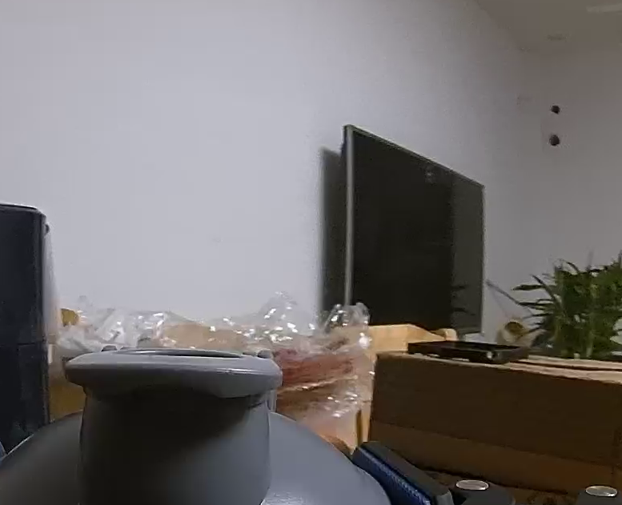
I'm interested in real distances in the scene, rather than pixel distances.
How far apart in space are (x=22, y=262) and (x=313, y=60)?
1240mm

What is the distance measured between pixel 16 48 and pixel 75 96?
0.483 ft

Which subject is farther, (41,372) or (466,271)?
(466,271)

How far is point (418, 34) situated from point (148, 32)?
4.147 ft

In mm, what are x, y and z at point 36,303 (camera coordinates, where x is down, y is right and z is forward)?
(47, -262, 529)

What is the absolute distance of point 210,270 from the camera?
1.281 meters

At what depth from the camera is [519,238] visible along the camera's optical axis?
2.884 m

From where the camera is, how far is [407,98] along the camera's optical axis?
1.999m

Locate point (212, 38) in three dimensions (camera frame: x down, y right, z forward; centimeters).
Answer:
(-49.4, -20.7, 130.0)

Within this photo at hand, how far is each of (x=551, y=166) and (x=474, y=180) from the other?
121.6 centimetres

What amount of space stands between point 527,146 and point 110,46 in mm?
2537

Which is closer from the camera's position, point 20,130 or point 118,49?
point 20,130

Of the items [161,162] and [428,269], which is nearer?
[161,162]

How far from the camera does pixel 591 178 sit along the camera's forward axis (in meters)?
3.035

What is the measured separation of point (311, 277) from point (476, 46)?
1649mm

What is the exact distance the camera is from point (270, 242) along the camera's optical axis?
1.434 metres

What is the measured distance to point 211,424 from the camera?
0.270 feet

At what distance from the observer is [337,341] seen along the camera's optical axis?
0.654 meters

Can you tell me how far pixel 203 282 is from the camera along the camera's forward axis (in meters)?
1.268

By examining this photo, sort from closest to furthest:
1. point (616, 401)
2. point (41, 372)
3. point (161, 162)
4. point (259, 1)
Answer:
point (616, 401) < point (41, 372) < point (161, 162) < point (259, 1)

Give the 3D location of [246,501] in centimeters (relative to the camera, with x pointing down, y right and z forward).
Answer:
(3.8, -0.9, 8.5)

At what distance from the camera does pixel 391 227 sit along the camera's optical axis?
171.5cm

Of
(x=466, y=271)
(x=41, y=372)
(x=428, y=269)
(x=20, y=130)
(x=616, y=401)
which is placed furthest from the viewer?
(x=466, y=271)
